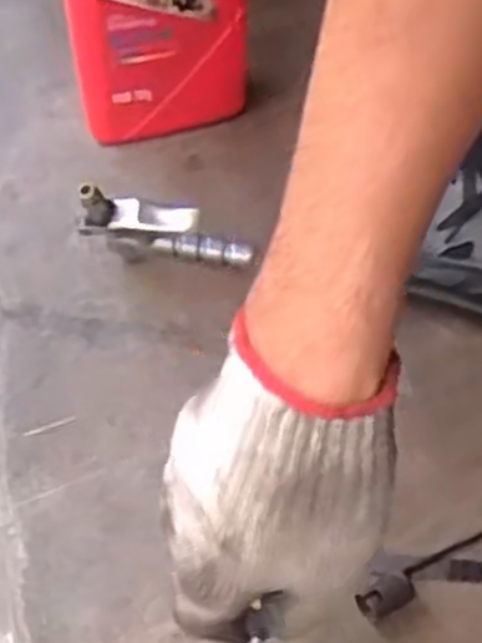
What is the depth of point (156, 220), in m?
0.52
